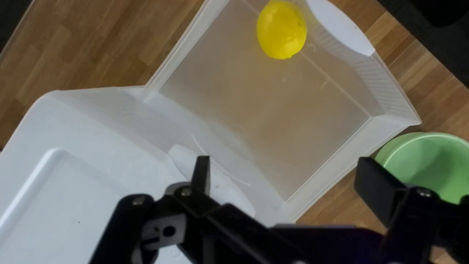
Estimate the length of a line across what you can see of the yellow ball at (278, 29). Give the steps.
Physical size ≈ 5.1 cm
Endpoints: (257, 29), (306, 29)
Size in the image = 306 - 257 = 49 px
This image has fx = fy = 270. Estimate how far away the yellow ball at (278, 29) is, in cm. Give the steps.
Distance from the camera = focal length × physical size / size in the image = 270 × 5.1 / 49 = 28.1 cm
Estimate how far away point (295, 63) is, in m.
0.333
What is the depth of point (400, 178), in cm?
48.8
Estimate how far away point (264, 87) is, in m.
0.342
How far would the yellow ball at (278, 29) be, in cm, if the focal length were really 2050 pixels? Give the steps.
Distance from the camera = focal length × physical size / size in the image = 2050 × 5.1 / 49 = 213.4 cm
